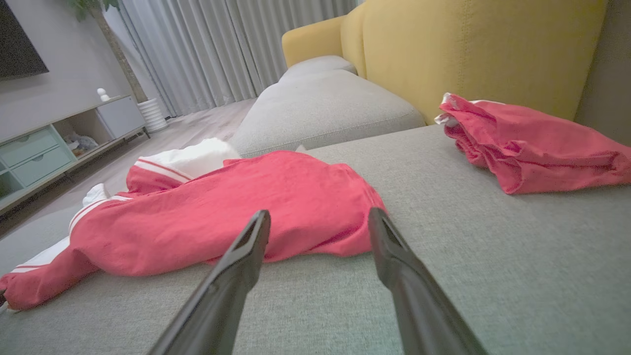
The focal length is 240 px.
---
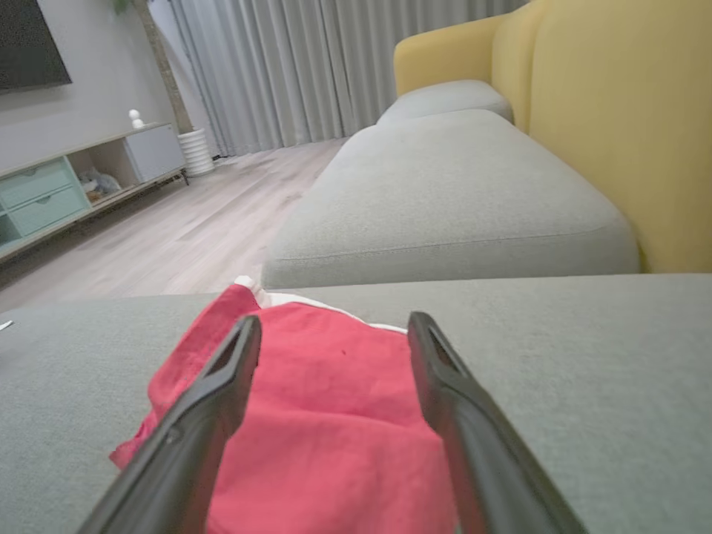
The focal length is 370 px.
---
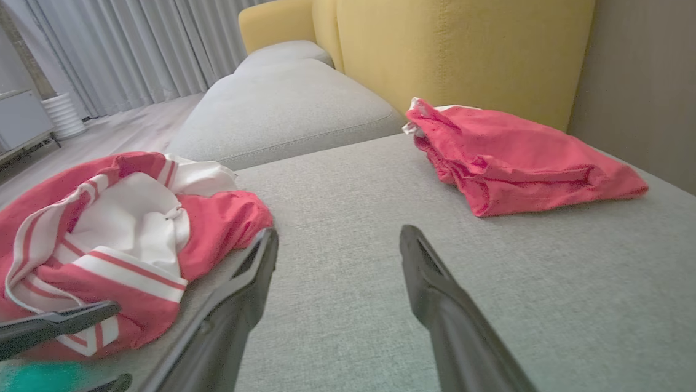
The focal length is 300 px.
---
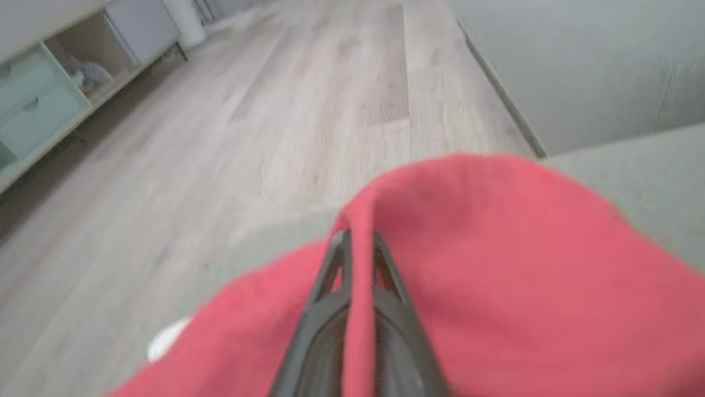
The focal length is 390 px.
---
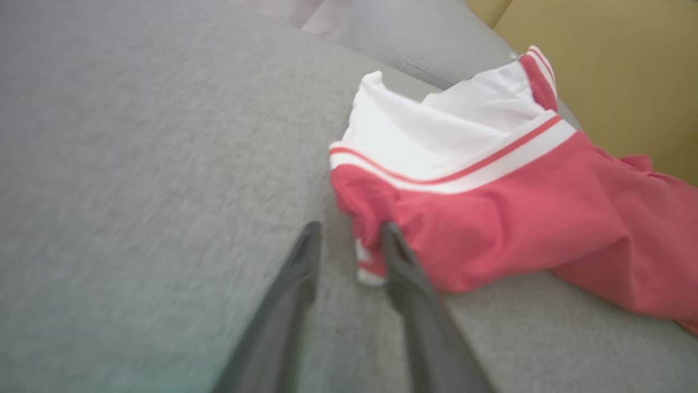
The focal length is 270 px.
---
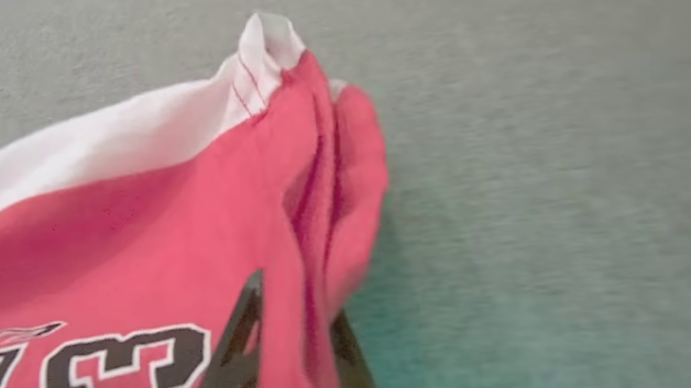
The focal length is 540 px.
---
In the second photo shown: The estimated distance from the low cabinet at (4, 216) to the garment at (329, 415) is 238.2cm.
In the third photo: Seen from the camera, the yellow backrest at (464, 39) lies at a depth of 53.5cm.
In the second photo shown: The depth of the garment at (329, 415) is 16.4cm.
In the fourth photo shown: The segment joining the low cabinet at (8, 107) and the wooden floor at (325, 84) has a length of 123.9cm.
